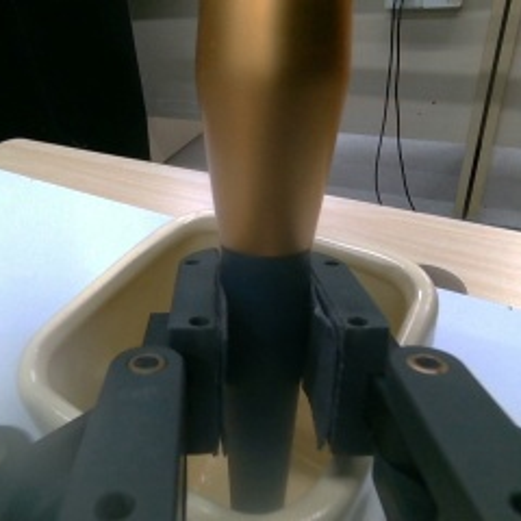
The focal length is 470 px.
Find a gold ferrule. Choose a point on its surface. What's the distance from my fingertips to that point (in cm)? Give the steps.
Where the fingertips would meet: at (253, 287), depth ≈ 11.2 cm
Gold ferrule: at (272, 42), depth ≈ 6.2 cm
Forward = object depth - fingertip depth = 6.2 - 11.2 = -5.0 cm
Right of the fingertips ≈ -0.1 cm
Down from the fingertips ≈ -3.5 cm
Total distance = √(forward² + right² + down²) = √((-5.0)² + (-0.1)² + (-3.5)²) = 6.1 cm
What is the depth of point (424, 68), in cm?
118.6
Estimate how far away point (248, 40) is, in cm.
6.2
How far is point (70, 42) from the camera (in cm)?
121.8
